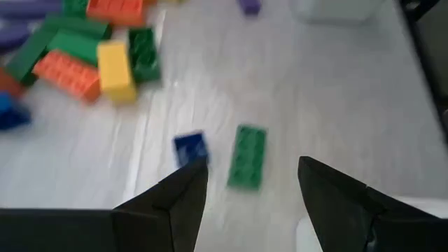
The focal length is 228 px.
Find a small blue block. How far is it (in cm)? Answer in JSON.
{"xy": [189, 148], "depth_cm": 22.8}
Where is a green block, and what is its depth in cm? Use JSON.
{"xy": [246, 155], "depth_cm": 23.1}
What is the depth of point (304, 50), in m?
0.326
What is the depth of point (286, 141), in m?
0.265
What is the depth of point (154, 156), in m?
0.240
